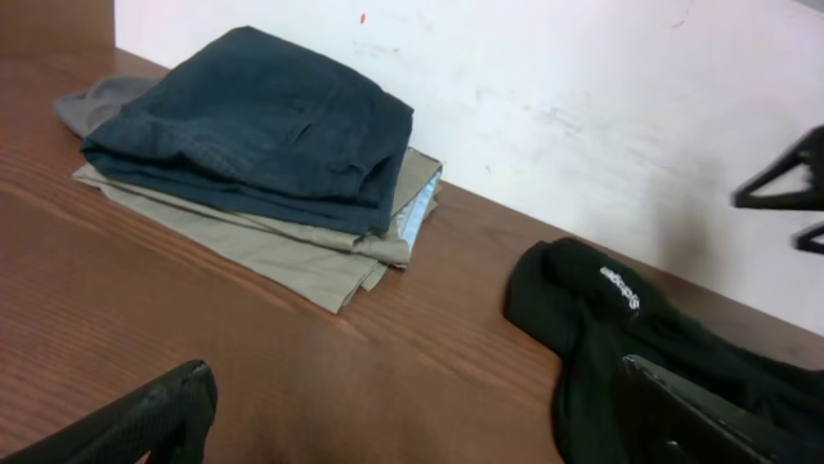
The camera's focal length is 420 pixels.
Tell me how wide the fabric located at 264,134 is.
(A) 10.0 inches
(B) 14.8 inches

A

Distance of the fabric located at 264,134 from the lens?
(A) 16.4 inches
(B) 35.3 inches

A

